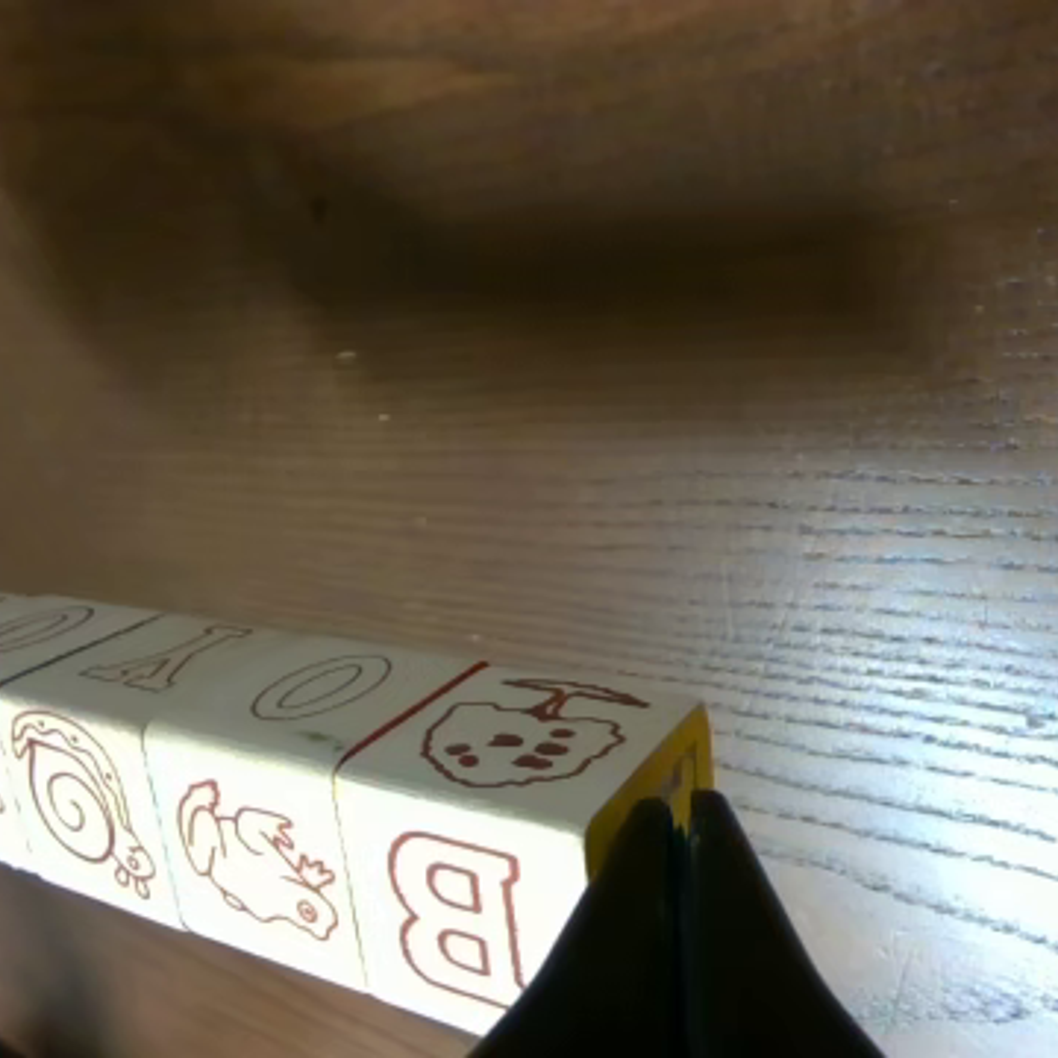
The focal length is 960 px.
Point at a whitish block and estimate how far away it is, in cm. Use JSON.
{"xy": [489, 794], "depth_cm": 9.6}
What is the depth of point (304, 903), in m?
0.11
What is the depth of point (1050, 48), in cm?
14.3
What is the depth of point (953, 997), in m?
0.20
